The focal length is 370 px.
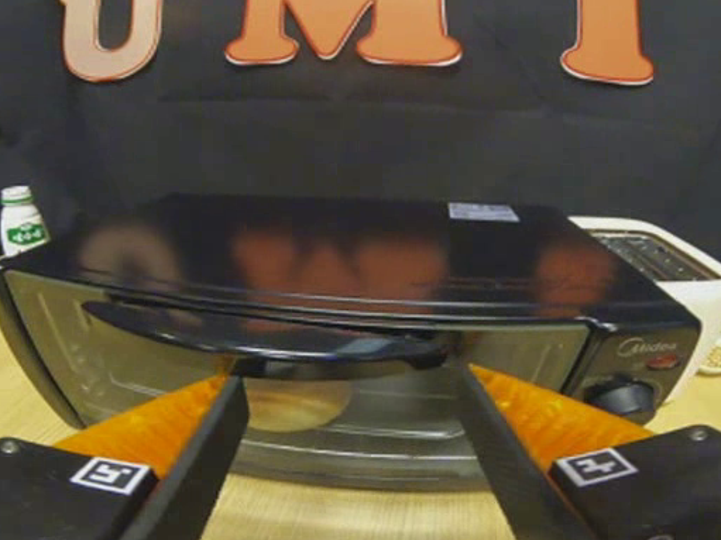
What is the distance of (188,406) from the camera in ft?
0.384

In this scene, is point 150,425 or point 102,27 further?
point 102,27

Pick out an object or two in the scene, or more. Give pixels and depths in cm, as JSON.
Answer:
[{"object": "oven", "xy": [337, 324], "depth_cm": 16.2}]

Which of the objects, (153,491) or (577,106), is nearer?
(153,491)

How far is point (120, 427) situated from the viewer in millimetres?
95

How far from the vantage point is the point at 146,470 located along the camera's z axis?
0.243ft

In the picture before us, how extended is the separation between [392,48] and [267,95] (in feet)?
0.798

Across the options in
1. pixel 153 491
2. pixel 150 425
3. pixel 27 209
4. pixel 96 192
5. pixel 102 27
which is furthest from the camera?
pixel 96 192

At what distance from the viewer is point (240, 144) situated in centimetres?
62.9

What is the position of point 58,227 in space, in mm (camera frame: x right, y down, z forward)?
(-650, -61, 598)

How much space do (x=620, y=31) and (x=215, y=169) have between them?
2.790 ft

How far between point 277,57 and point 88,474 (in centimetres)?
66.5

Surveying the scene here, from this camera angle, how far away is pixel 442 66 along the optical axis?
56.5 cm

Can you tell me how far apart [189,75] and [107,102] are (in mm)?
196

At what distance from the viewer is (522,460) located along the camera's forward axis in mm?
87

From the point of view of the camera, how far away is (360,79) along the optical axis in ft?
1.908

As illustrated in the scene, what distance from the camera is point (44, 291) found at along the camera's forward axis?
0.169 m

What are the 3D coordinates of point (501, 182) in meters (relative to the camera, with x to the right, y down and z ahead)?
(0.271, -0.159, 0.650)
